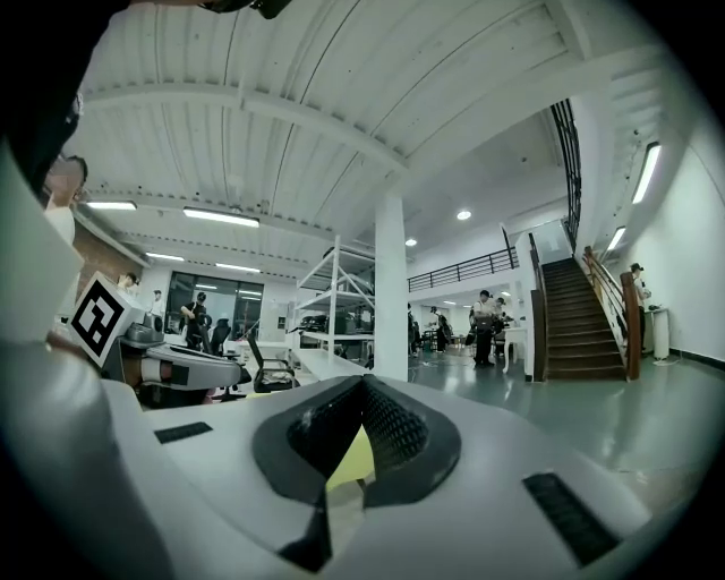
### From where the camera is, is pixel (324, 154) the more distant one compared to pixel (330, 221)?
No

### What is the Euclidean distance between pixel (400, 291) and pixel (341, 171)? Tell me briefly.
The distance is about 1.59 m.

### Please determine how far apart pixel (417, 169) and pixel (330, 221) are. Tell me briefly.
~1.79 m

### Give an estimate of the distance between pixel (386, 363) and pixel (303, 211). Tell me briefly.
Roughly 2.54 m.

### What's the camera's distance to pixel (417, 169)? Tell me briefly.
Close to 1.46 m.

